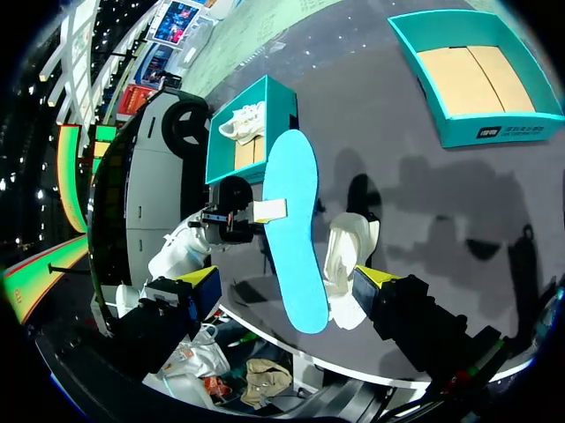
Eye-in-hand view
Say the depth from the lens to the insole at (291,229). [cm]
21.2 cm.
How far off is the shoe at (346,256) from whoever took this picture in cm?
36.2 cm.
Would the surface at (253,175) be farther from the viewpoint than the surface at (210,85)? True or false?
False.
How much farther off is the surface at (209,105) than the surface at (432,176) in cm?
273.9 cm.
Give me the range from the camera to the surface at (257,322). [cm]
67.4 cm.
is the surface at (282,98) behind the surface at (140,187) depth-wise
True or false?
False.
